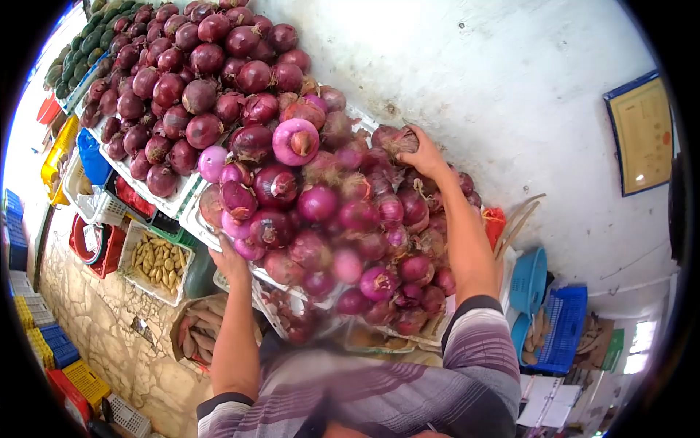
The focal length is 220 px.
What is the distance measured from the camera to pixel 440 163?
0.458m

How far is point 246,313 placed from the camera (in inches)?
15.74

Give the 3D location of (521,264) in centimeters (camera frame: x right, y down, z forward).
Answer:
(93.0, 28.2, 88.3)

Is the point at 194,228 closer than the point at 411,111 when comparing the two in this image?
Yes

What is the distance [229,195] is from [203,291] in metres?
1.008

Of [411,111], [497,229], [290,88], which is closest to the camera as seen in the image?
[290,88]

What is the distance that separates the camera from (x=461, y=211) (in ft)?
1.363

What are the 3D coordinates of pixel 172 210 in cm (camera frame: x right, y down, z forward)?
(-41.3, -0.2, 41.7)

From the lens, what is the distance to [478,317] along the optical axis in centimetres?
25.9

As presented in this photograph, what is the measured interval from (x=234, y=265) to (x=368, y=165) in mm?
432

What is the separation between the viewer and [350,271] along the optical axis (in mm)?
497

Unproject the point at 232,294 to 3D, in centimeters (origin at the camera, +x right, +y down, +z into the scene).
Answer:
(-23.6, 17.6, 40.5)

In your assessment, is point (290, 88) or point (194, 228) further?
point (290, 88)

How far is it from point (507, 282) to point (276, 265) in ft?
3.709

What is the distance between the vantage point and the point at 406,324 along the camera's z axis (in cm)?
56.2

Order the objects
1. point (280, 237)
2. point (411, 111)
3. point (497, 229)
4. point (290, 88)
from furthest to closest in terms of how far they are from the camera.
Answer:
point (497, 229)
point (411, 111)
point (290, 88)
point (280, 237)

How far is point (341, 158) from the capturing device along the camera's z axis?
56.4cm

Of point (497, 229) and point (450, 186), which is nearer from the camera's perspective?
point (450, 186)

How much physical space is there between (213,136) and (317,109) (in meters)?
0.247

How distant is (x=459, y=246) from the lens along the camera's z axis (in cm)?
38.7

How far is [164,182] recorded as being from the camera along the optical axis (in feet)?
1.251

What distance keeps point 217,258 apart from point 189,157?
24.2 centimetres

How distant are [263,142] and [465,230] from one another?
430mm
